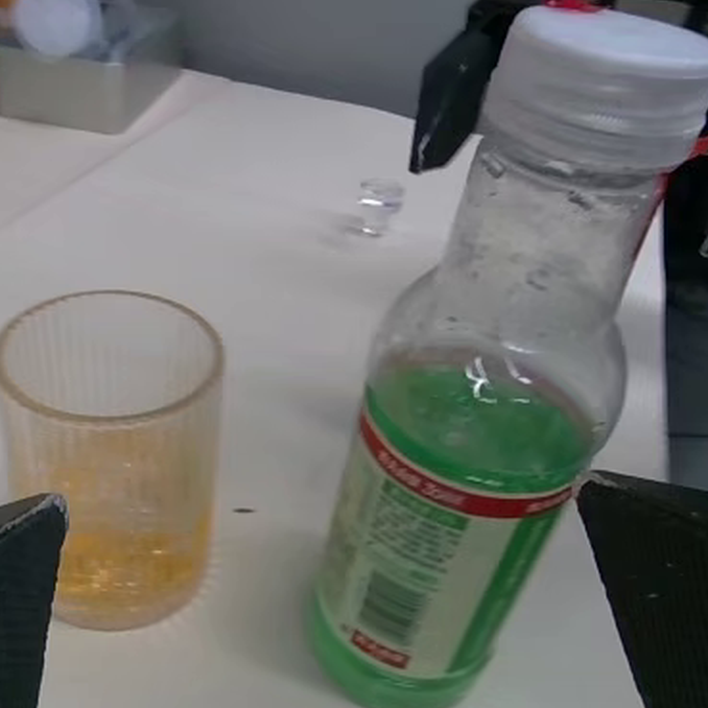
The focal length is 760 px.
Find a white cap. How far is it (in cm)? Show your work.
Pixel: (605, 91)
Endpoints: (499, 63), (704, 114)
Size in pixels = √((704 - 499)² + (114 - 63)²) = 211 px
Physical size ≈ 3.8 cm
Distance = focal length × physical size / size in pixels = 760 × 3.8 / 211 = 13.7 cm
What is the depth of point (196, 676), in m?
0.247
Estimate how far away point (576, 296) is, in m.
0.158
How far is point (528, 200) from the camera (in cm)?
14.8
